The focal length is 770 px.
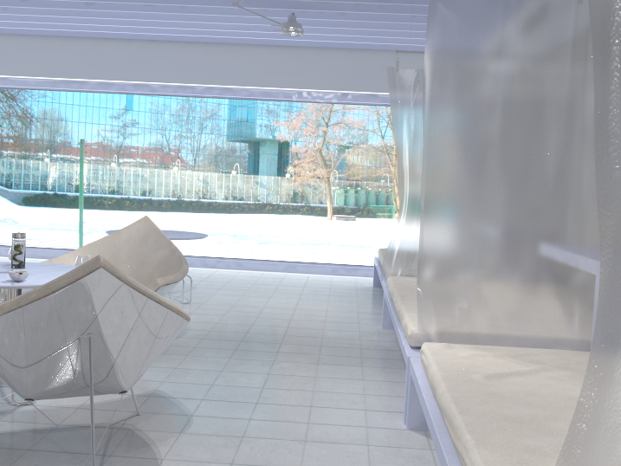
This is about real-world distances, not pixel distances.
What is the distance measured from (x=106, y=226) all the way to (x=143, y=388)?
6881 millimetres

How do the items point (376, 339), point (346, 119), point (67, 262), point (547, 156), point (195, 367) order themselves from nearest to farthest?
point (547, 156) → point (195, 367) → point (67, 262) → point (376, 339) → point (346, 119)

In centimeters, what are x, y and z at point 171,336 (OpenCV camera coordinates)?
(-52, 39, 288)

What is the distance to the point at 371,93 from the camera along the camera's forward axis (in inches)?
328

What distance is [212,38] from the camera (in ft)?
26.9

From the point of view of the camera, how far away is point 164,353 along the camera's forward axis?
14.5 ft

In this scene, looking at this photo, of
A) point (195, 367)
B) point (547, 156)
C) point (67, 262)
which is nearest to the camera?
point (547, 156)

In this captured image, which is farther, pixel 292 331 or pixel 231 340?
pixel 292 331

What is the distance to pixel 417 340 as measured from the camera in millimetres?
3439

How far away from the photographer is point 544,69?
323 centimetres

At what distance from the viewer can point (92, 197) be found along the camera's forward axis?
10225 mm

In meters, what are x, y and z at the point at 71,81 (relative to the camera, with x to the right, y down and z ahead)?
(-2.65, -1.67, 8.49)

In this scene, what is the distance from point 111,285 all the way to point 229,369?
1.72 metres

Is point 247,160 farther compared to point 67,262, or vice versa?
point 247,160

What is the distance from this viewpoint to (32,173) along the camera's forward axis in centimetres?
1024

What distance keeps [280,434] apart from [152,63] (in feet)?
19.7

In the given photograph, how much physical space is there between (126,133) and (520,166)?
25.4 ft

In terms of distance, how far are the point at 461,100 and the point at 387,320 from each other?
255cm

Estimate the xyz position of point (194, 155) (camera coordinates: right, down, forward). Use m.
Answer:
(-1.53, -1.02, 10.12)

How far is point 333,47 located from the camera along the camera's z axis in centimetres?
816

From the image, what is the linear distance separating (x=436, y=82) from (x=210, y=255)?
7287 millimetres

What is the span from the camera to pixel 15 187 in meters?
10.3

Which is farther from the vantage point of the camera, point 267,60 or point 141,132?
point 141,132
